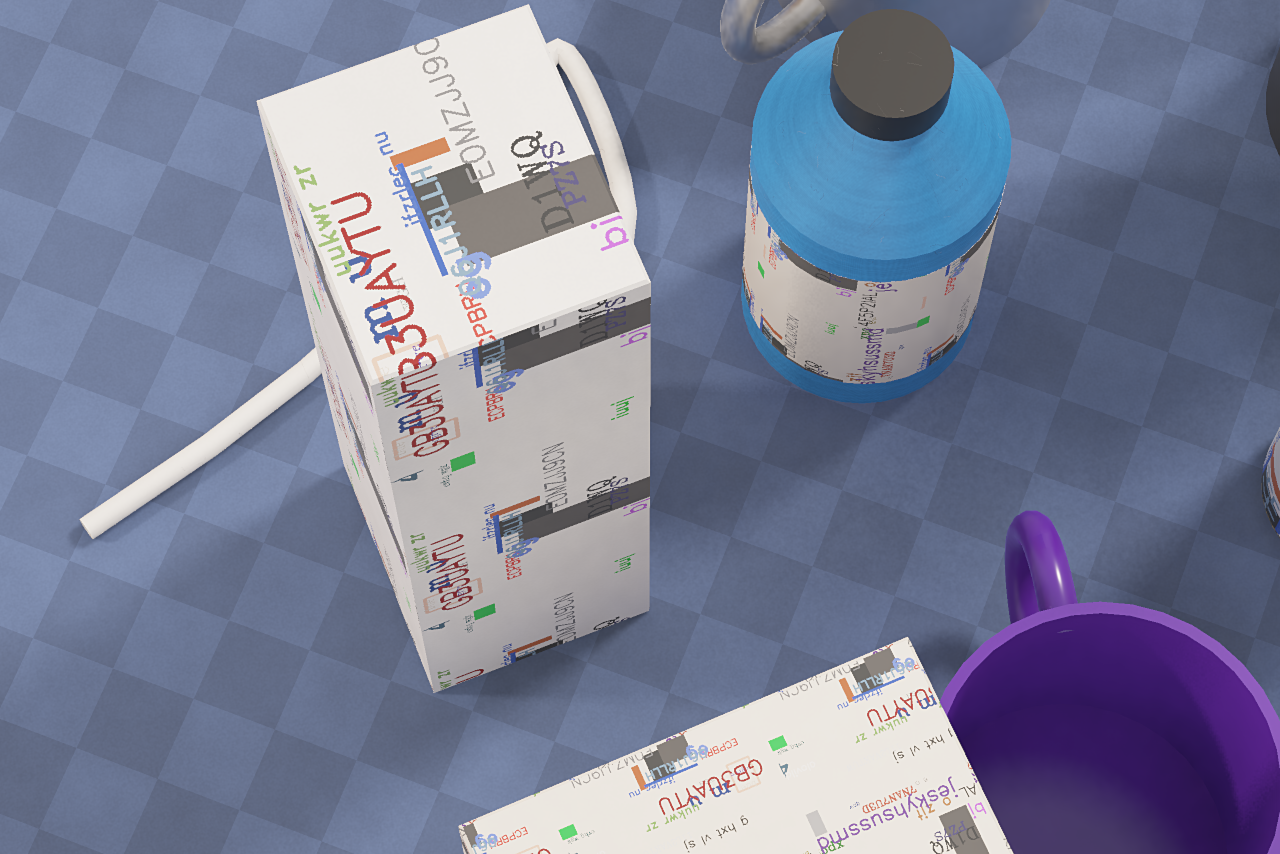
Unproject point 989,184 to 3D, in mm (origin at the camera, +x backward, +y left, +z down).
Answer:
(-852, -89, -62)

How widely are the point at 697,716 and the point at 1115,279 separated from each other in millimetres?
177

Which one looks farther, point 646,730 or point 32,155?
point 32,155

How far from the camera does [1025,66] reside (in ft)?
3.215

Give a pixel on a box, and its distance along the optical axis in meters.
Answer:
(475, 339), 0.703 meters

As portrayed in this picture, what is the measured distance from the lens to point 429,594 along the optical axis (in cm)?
83.5

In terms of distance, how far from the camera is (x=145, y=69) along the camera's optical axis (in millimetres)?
980

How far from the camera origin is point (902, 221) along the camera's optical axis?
84.3 centimetres

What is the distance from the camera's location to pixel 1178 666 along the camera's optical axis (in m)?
0.851

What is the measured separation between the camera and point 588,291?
2.319 feet

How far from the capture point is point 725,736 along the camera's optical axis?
0.734m

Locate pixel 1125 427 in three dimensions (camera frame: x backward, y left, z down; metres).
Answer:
(-0.939, -0.137, 0.000)

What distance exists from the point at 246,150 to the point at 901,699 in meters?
0.322

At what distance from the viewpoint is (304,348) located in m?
0.948

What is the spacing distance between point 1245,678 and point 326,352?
0.240 metres

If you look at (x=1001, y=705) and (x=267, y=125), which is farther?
(x=1001, y=705)

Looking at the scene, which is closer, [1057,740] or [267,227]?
[1057,740]
